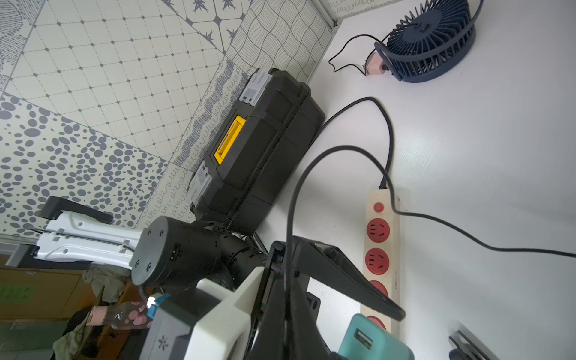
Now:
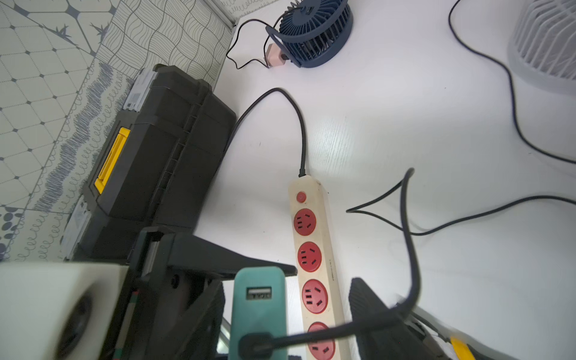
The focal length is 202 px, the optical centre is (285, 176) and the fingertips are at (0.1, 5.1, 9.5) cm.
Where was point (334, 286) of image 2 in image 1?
[396, 293]
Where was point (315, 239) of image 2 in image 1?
[386, 248]
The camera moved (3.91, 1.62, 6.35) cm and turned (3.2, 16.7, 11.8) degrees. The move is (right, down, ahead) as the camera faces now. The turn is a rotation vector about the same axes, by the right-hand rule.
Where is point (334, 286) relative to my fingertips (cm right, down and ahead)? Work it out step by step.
Same point in image 1: (396, 293)
Lens distortion: small, but non-square pixels can throw off triangulation
Depth by eye ≈ 26.7 cm
Right of the camera ≈ 6.6 cm
Down from the camera ≈ 13.5 cm
From the fingertips = (right, down, depth) - fingertips = (6.6, 13.5, 26.7) - (0.1, 5.1, 9.5) = (6.5, 8.4, 17.2) cm
Is that point where the fingertips would close? no
